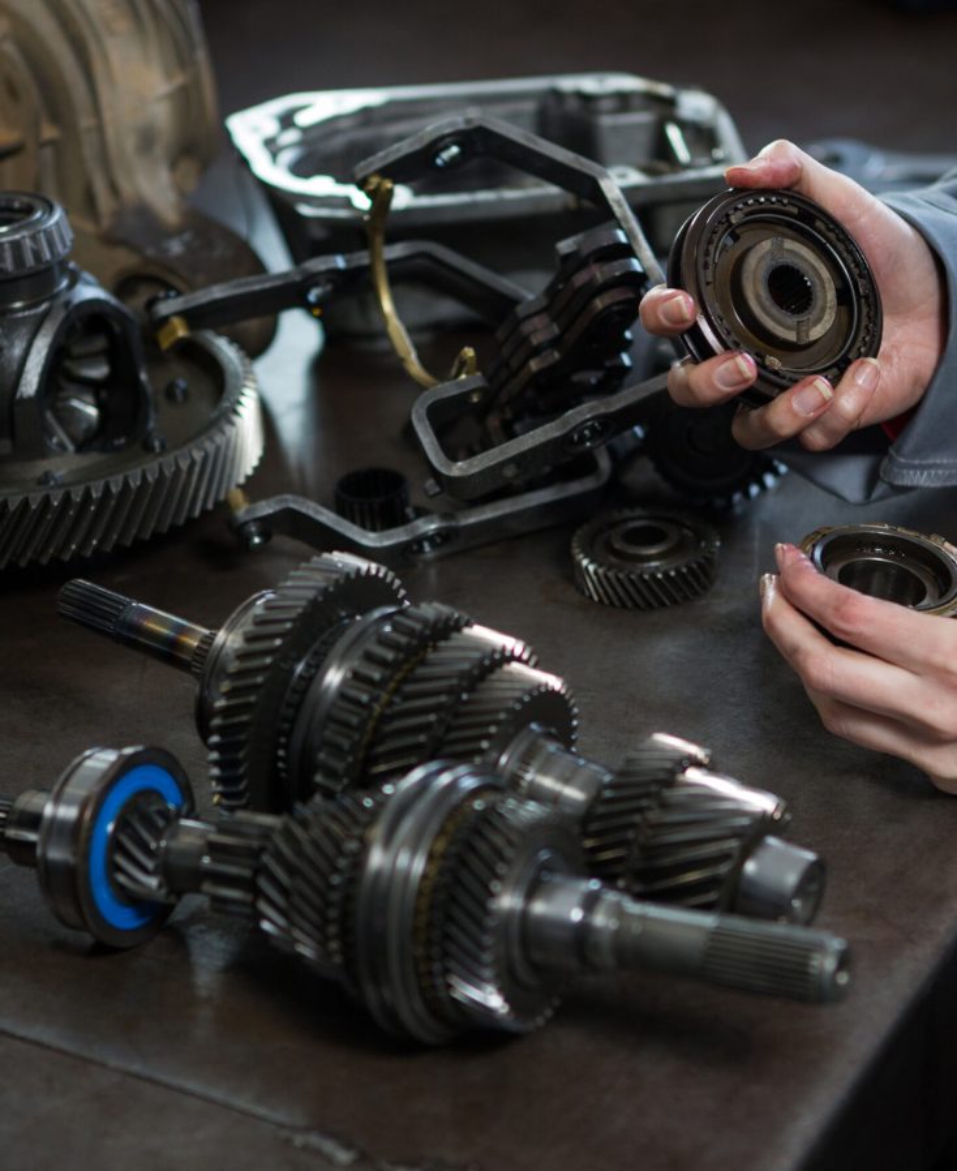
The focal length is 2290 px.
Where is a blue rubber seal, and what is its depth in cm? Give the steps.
Location: (104, 833)
Endpoints: (108, 923), (142, 764)
Size in the image = sqrt((142 - 108)**2 + (923 - 764)**2) = 163 px
Real size ~ 6.5 cm
Distance from the camera = focal length * real size / size in the image = 2290 * 6.5 / 163 = 91.3 cm
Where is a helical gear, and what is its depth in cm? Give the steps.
Location: (279, 663)
Endpoints: (214, 790), (347, 553)
Size in the image = sqrt((347 - 214)**2 + (790 - 553)**2) = 272 px
Real size ~ 11.1 cm
Distance from the camera = focal length * real size / size in the image = 2290 * 11.1 / 272 = 93.5 cm
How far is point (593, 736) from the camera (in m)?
1.075
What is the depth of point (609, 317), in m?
1.194
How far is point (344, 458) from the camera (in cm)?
135.9
